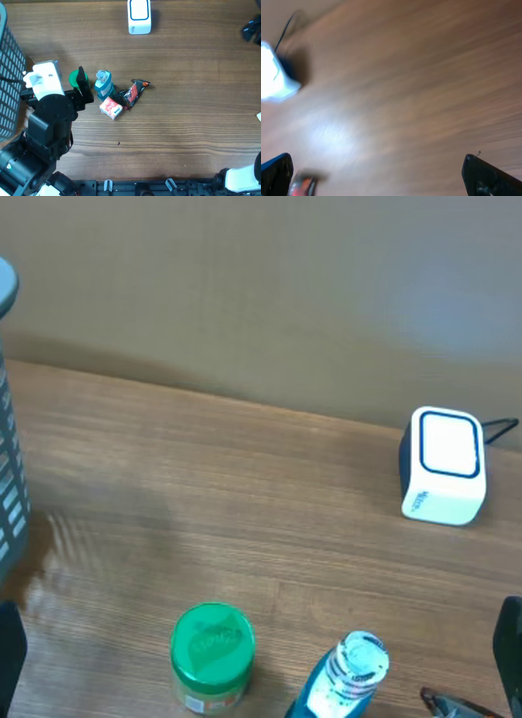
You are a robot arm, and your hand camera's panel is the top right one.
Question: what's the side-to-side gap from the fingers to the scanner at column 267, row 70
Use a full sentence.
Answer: The left-right offset of the scanner at column 267, row 70 with respect to the end effector is 10.7 inches to the left.

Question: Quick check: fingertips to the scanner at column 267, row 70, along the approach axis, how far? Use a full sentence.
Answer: Counting only the direction the gripper points, the scanner at column 267, row 70 is ahead of the jaw tips by 13.4 inches.

